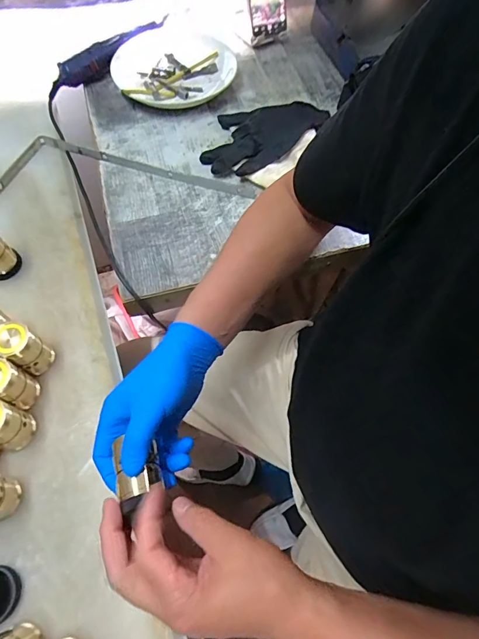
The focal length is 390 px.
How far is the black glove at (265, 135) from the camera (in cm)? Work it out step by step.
Edges: (199, 160), (330, 114)
True size across the view ≈ 20.7 cm
Apparent size = √((330 − 199)² + (160 − 114)²) = 139 px
Distance = focal length × true size ÷ apparent size = 390 × 20.7 ÷ 139 = 58.1 cm
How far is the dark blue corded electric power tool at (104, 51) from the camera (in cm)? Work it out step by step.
Edges: (57, 80), (167, 16)
True size across the view ≈ 21.2 cm
Apparent size = √((167 − 57)² + (80 − 16)²) = 127 px
Distance = focal length × true size ÷ apparent size = 390 × 21.2 ÷ 127 = 65.1 cm
